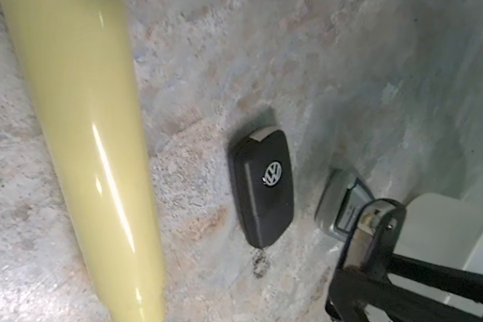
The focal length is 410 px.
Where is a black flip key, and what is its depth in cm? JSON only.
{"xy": [262, 168], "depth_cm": 20.5}
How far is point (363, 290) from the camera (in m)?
0.20
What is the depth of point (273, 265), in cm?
26.9
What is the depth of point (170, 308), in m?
0.22
